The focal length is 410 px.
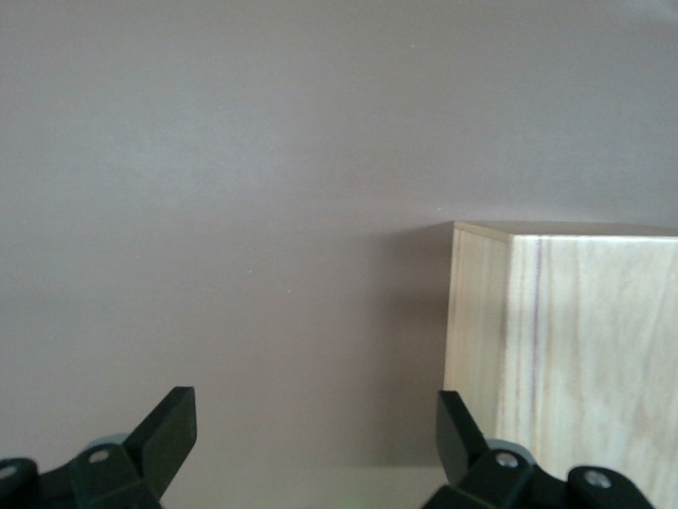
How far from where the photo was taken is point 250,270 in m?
0.631

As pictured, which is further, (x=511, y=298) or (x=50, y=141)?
(x=50, y=141)

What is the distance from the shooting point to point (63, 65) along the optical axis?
1.913 feet

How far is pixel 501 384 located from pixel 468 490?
0.392m

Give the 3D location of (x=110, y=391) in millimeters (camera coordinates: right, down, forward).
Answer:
(-372, 213, 655)

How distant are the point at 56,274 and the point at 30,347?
0.128 meters

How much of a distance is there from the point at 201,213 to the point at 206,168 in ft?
0.223

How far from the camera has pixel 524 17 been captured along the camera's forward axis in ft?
1.919

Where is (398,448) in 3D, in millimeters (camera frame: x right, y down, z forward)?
(94, 312, 676)

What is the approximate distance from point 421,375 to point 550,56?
20.39 inches

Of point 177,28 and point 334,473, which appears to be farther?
point 334,473

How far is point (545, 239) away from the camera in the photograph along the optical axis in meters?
0.417

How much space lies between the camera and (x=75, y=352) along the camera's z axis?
64.4 cm

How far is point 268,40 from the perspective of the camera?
58.3 centimetres

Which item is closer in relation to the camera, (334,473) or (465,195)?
(465,195)

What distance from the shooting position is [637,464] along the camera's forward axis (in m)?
0.457

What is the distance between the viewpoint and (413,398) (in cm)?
66.4

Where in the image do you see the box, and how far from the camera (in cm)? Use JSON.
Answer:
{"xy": [573, 350], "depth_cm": 43.5}
